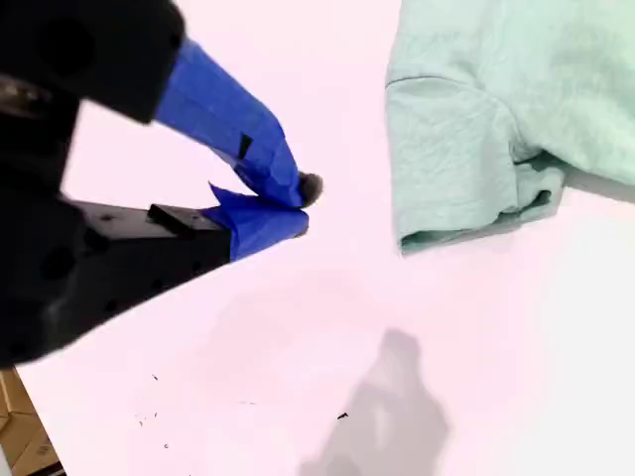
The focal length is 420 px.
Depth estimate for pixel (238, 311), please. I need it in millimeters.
227 mm
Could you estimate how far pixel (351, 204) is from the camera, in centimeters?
20.0 cm
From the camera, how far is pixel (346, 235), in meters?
0.196 m
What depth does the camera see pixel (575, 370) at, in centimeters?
12.4 cm
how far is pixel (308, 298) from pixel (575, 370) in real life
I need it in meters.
0.112 m
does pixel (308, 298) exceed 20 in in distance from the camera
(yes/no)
no
